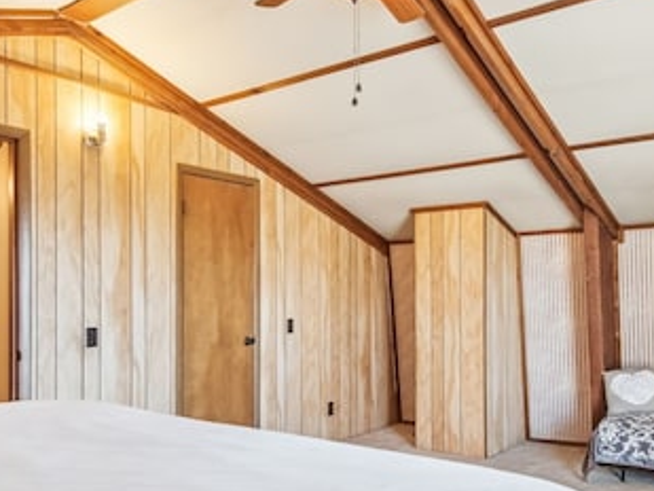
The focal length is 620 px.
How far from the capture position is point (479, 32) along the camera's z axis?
3.23 m

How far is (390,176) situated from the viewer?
16.0 feet

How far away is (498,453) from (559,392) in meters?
0.85

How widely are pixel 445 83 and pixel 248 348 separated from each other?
235 cm

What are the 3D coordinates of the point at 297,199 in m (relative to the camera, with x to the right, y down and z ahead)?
(-0.24, -0.36, 5.22)

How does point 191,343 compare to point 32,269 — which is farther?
point 191,343

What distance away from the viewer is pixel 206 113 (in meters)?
4.54

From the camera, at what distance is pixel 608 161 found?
414 cm

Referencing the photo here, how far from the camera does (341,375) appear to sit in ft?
17.9

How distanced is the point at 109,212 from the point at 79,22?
3.61 feet

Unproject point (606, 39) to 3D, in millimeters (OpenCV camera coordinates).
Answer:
(1388, -1012, 3122)

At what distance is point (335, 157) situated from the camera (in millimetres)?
4785

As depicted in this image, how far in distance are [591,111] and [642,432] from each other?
2095 mm

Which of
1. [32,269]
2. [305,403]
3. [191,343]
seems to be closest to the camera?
[32,269]

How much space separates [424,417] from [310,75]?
285 cm

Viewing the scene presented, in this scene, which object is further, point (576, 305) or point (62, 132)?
point (576, 305)

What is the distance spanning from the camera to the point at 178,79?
4.21m

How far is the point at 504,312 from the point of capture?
5.13 m

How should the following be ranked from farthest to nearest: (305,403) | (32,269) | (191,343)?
(305,403) > (191,343) > (32,269)

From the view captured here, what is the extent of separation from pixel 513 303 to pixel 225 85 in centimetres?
296

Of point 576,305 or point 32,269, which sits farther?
point 576,305

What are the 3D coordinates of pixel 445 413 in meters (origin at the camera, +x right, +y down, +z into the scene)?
(0.96, 1.36, 4.89)

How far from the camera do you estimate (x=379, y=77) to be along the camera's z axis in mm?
3782
